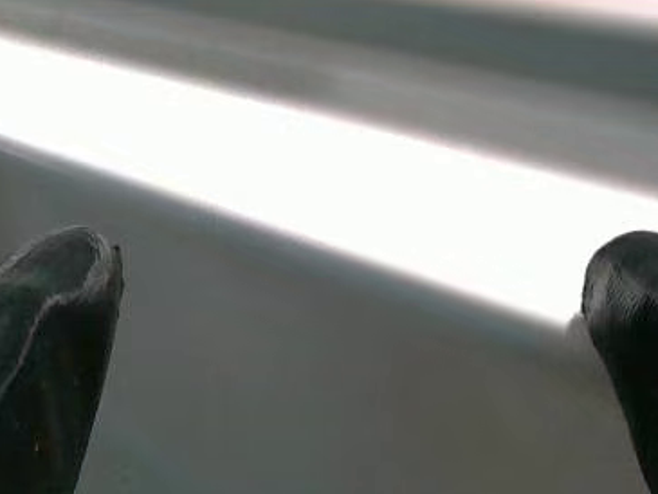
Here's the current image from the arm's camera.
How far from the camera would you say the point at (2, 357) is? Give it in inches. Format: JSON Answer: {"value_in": 2.5}
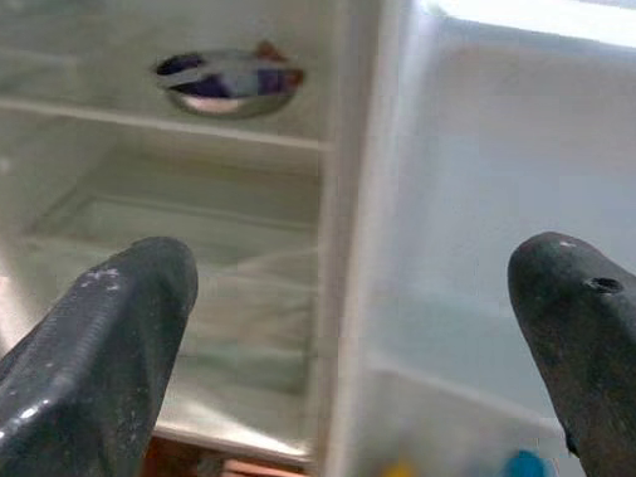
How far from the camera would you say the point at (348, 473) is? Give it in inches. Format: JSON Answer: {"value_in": 17.1}
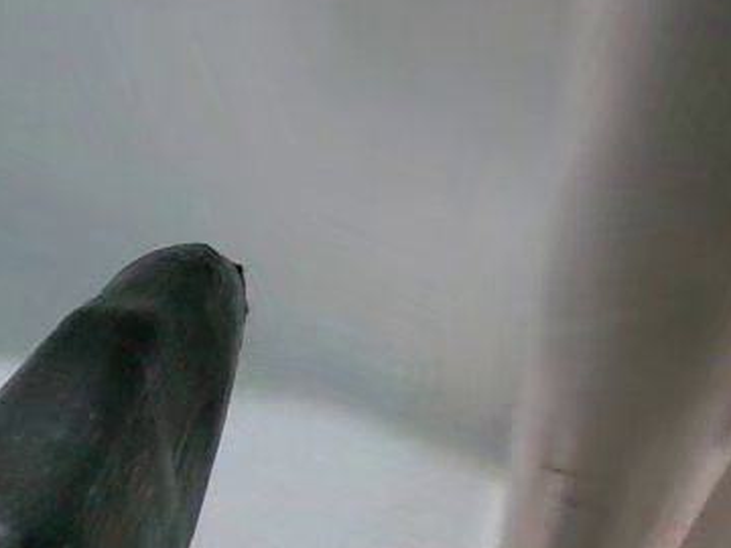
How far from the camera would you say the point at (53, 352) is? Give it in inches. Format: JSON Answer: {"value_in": 2.9}
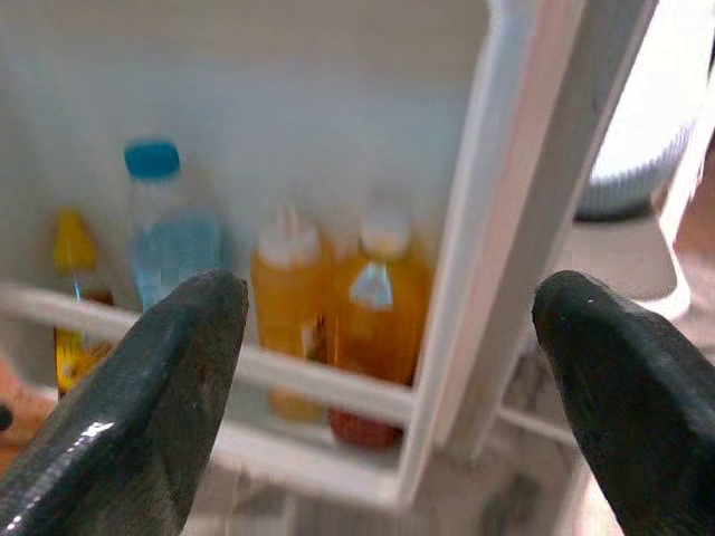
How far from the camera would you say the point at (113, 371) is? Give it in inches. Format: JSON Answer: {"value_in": 2.4}
